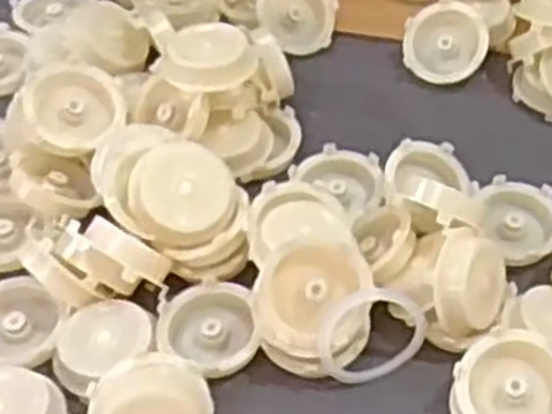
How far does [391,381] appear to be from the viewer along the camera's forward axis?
0.509 meters

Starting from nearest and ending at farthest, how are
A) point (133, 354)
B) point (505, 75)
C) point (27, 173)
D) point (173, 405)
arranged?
point (173, 405), point (133, 354), point (27, 173), point (505, 75)

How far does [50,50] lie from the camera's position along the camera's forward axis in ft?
2.205

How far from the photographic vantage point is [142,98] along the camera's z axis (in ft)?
2.030

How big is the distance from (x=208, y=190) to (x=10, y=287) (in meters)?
0.125

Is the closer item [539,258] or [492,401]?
[492,401]

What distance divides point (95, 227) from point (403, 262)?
0.167m

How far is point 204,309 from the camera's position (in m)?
0.542

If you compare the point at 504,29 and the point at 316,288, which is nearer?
the point at 316,288

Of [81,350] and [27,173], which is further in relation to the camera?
[27,173]

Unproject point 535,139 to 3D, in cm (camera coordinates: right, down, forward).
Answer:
(16.9, -4.4, 61.6)

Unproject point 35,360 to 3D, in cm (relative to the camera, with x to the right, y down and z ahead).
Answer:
(-12.6, 8.2, 52.6)

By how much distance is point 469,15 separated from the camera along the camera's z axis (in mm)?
658

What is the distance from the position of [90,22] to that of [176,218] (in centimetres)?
18.4

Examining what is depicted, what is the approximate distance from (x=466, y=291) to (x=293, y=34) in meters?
0.279

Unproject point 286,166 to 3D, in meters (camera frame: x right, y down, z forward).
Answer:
(0.007, -0.026, 0.612)

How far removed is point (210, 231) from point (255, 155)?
0.257 ft

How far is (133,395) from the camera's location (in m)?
0.461

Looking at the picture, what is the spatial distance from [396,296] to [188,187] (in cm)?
13.1

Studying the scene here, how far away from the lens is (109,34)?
0.656m

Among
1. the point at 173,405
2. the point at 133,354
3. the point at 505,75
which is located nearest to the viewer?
the point at 173,405

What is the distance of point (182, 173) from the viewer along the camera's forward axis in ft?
1.771

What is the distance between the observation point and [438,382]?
1.648ft
